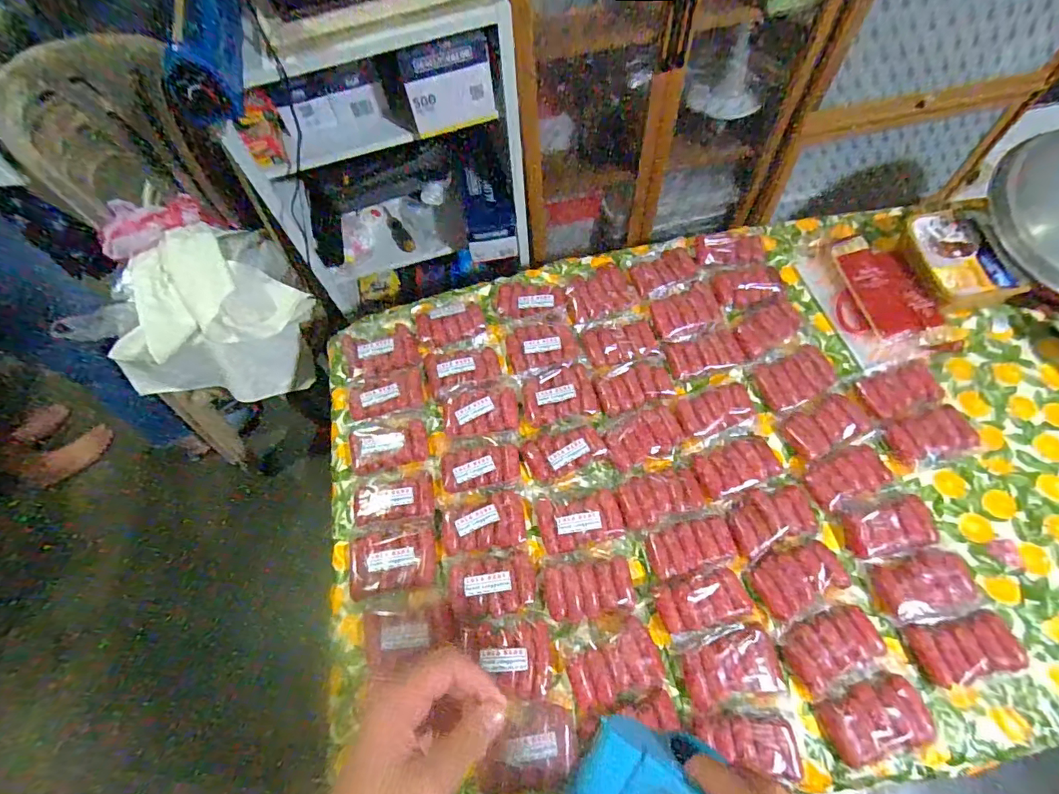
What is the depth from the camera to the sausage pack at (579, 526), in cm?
77.6
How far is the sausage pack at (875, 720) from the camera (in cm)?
64.2
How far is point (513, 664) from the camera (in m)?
0.688
